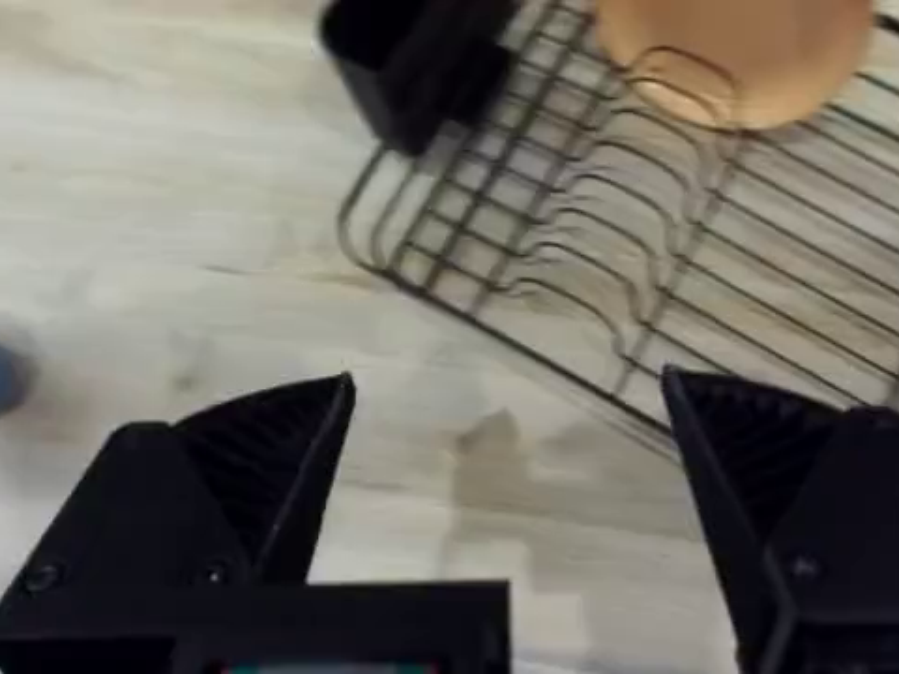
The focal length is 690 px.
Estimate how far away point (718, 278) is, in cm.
48.6
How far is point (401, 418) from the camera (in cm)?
46.8
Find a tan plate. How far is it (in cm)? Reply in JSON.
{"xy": [783, 47], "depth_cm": 44.7}
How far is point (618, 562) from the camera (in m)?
0.445
